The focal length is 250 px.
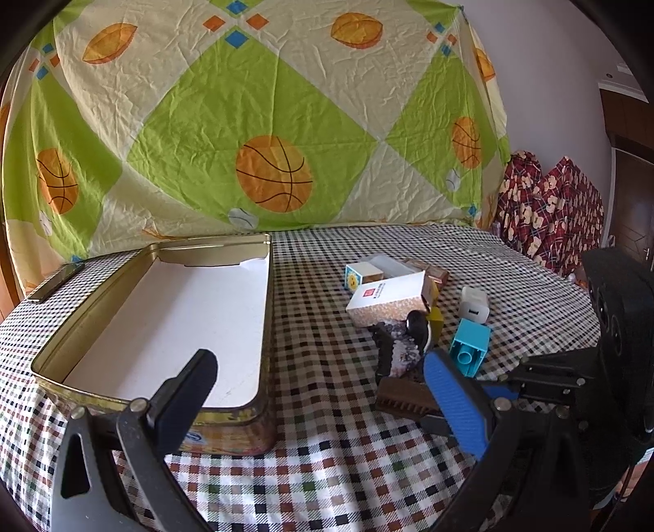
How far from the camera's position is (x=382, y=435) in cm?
13.4

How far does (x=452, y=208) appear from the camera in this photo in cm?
62.1

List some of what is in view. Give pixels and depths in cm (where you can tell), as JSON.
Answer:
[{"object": "open gold tin", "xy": [212, 242], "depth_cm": 34.2}, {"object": "phone", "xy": [57, 282]}, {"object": "bar", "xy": [404, 399], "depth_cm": 13.6}]

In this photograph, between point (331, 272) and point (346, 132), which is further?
point (346, 132)

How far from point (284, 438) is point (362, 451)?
1.95 inches

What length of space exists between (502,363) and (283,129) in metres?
0.506

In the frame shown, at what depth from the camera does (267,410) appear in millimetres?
121

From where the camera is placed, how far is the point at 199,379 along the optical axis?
0.284 ft

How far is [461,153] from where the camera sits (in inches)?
21.94

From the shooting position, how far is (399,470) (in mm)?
110

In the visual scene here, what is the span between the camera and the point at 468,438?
6.1cm

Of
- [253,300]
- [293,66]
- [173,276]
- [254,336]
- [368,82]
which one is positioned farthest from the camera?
[368,82]

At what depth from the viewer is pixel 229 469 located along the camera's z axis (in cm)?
10.8

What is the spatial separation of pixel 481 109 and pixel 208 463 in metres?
0.953

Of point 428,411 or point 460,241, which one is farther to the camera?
point 460,241

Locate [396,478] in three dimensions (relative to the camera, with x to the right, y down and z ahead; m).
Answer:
(0.044, 0.114, 0.105)

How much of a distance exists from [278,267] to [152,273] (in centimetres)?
19.3

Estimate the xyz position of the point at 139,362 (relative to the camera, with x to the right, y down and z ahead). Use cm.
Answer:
(-15.6, 7.2, 16.7)
